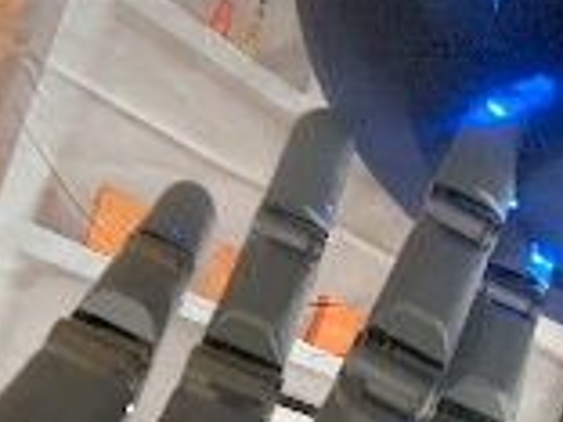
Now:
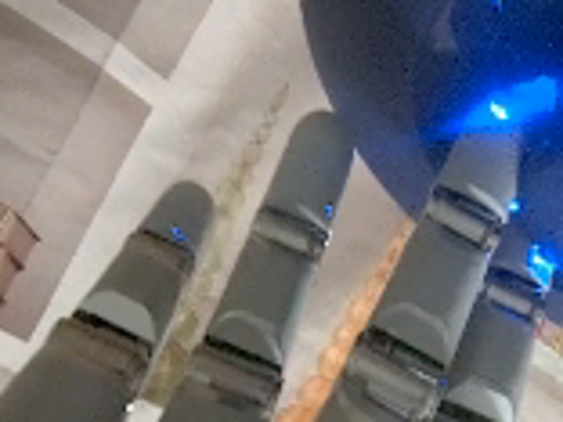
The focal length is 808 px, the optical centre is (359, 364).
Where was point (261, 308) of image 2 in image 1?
moved
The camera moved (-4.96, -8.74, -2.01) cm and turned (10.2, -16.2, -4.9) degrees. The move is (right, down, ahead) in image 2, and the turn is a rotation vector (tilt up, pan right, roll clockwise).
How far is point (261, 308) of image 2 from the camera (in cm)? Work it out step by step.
In image 1: it moved, so can't triangulate
Estimated depth ≈ 12.7 cm
